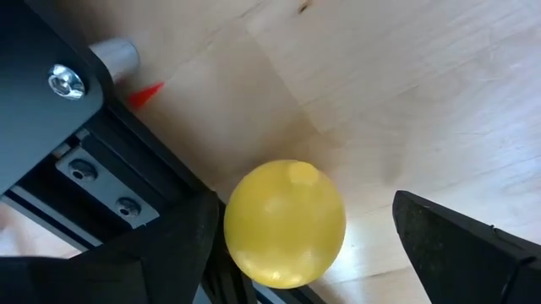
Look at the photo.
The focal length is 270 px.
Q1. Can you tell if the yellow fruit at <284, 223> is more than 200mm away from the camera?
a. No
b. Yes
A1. a

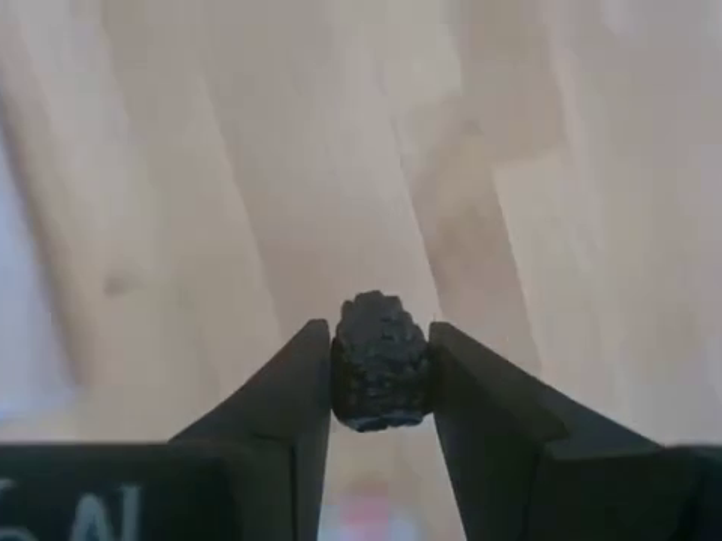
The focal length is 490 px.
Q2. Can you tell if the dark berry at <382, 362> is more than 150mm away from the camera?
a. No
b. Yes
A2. a

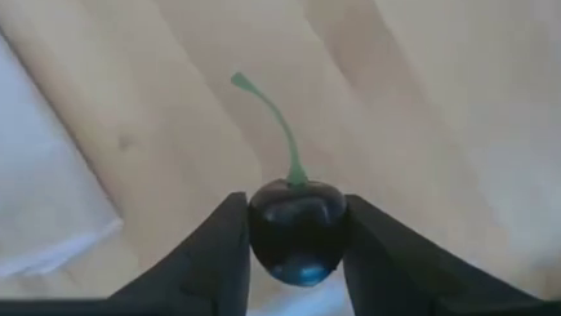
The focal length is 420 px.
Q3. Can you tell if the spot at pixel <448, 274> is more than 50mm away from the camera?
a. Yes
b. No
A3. a

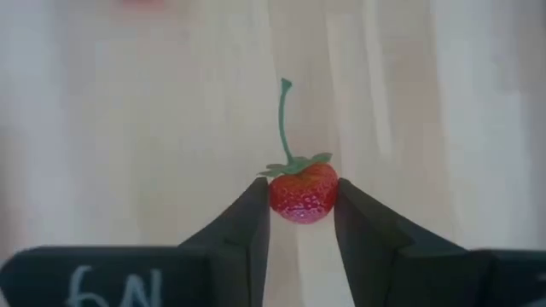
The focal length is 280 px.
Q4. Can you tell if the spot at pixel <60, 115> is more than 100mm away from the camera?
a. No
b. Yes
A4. b

